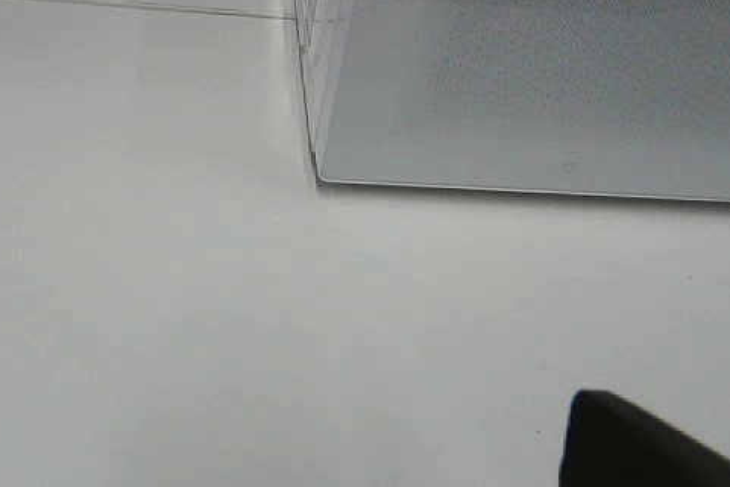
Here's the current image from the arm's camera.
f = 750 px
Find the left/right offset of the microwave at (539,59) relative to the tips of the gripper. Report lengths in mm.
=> right: 160 mm
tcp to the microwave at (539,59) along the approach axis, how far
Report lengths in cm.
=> approx. 33.2 cm
